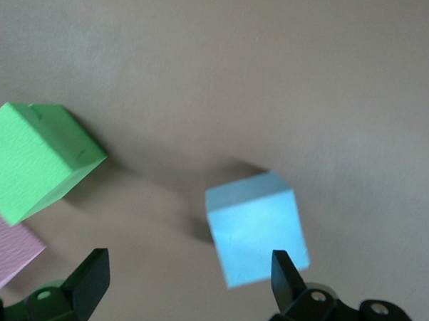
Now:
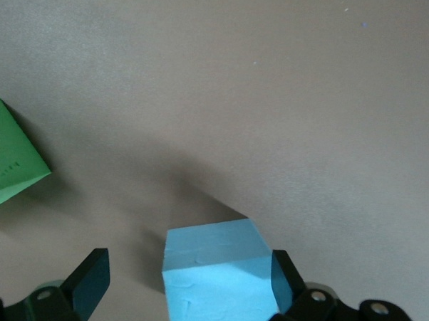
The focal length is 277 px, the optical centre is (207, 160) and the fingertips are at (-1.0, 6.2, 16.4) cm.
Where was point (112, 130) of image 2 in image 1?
[148, 116]
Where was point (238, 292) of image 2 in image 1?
[268, 223]
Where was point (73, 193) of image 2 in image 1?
[126, 170]
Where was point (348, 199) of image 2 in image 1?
[358, 149]
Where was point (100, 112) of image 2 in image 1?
[137, 102]
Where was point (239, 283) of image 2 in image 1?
[268, 216]
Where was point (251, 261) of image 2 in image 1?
[275, 197]
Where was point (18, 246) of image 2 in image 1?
[91, 218]
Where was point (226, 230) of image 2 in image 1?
[253, 183]
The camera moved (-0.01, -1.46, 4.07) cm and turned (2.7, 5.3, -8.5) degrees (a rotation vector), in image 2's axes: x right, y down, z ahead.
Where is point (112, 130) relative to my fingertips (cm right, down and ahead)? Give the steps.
In image 1: (148, 116)
Lens distortion: small
With the camera's turn undone = (148, 116) rotated by (-2.7, -5.3, 8.5) degrees = (128, 118)
Disparity in x = 128 - 112 = 16 px
Pixels from centre = 128 - 207 = -79 px
Depth = (focal length * move right - pixels from centre * move ahead) / disparity = (277 * (-0.01) - (-79) * 4.07) / 16 = (-2.77 - (-321.53)) / 16 = 318.76 / 16 = 19.9 cm
Right of the camera = (x - centre x) * depth / focal length = (112 - 207) * 19.9 / 277 = -6.8 cm
Down from the camera = (y - centre y) * depth / focal length = (130 - 160) * 19.9 / 277 = -2.2 cm
Offset = (right, down, depth) - fingertips = (-6.8, -2.2, 19.9) - (-1.0, 6.2, 16.4) = (-5.8, -8.4, 3.5) cm
If I closed now, would that point be between the fingertips? no
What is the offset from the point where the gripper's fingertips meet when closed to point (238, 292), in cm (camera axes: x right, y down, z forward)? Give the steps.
In image 1: (268, 223)
Lens distortion: small
With the camera's turn undone = (268, 223) rotated by (-2.7, -5.3, 8.5) degrees = (231, 242)
Disparity in y = 242 - 292 = -50 px
Pixels from centre = 242 - 160 = 82 px
Depth = (focal length * move down - pixels from centre * move ahead) / disparity = (277 * (-1.46) - 82 * 4.07) / (-50) = (-404.42 - 333.74) / (-50) = -738.16 / (-50) = 14.8 cm
Right of the camera = (x - centre x) * depth / focal length = (238 - 207) * 14.8 / 277 = 1.7 cm
Down from the camera = (y - centre y) * depth / focal length = (292 - 160) * 14.8 / 277 = 7.1 cm
Offset = (right, down, depth) - fingertips = (1.7, 7.1, 14.8) - (-1.0, 6.2, 16.4) = (2.7, 0.9, -1.6) cm
If I closed now, would that point be between the fingertips? maybe
